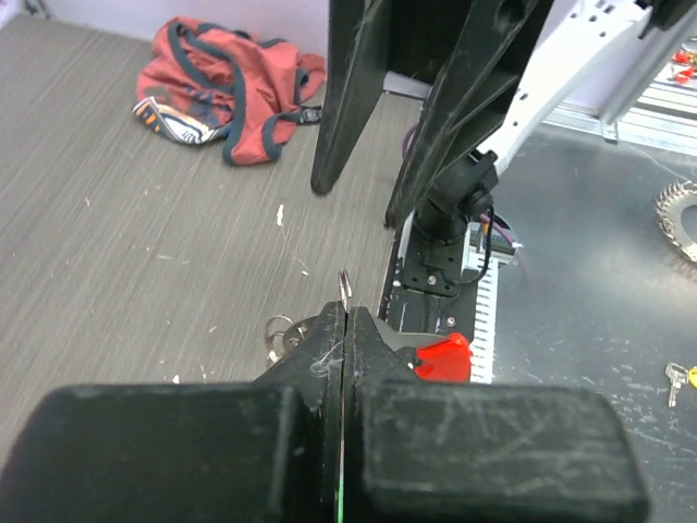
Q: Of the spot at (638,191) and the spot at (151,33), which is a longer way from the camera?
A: The spot at (151,33)
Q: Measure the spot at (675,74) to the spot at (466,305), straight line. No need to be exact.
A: Roughly 67 cm
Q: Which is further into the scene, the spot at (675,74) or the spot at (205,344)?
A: The spot at (675,74)
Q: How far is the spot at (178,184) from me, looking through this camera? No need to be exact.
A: Roughly 57 cm
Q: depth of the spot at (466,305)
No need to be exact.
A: Roughly 51 cm
